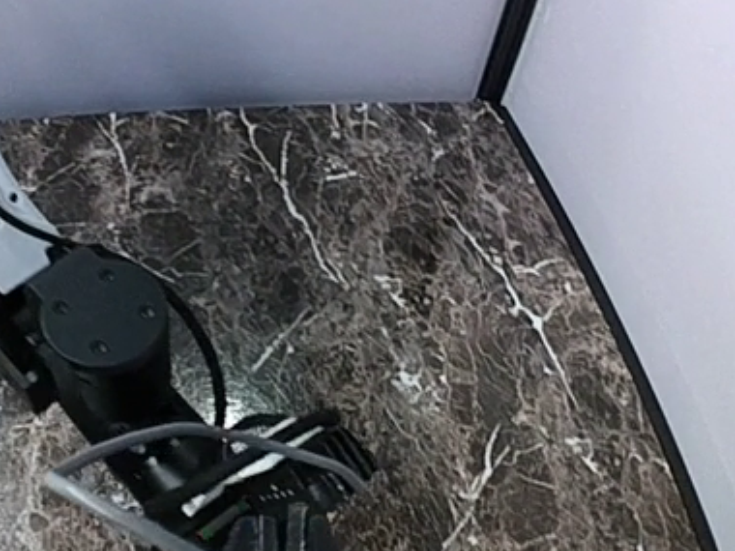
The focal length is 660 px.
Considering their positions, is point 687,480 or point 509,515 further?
point 687,480

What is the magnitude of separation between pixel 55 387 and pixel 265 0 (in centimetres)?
57.3

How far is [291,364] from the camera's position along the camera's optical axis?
0.59m

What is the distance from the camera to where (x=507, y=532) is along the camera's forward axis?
1.759 feet

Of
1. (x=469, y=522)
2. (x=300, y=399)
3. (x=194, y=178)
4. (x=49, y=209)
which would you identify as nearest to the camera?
(x=469, y=522)

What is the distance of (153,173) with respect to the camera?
703mm

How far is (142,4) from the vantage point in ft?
2.30

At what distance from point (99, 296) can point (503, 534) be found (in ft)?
1.35

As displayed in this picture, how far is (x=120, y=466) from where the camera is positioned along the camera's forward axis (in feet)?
1.02

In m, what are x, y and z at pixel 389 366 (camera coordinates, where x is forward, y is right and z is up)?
(0.615, 0.021, -0.084)

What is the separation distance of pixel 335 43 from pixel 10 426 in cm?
60.4

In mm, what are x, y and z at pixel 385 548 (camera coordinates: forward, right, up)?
(510, 19, -221)

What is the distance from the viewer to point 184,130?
0.76 metres

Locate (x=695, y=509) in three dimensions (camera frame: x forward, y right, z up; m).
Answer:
(0.591, 0.333, -0.238)

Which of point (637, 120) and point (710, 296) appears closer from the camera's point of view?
point (710, 296)

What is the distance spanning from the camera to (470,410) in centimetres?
60.1

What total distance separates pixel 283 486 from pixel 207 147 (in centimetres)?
57.0

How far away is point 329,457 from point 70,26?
67.2 centimetres

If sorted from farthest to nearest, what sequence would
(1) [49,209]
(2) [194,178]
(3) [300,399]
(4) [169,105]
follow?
(4) [169,105] > (2) [194,178] > (1) [49,209] > (3) [300,399]

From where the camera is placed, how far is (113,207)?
663mm

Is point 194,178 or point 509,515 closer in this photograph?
point 509,515

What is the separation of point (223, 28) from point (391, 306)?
0.40 metres

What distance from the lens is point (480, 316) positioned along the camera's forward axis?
0.67m
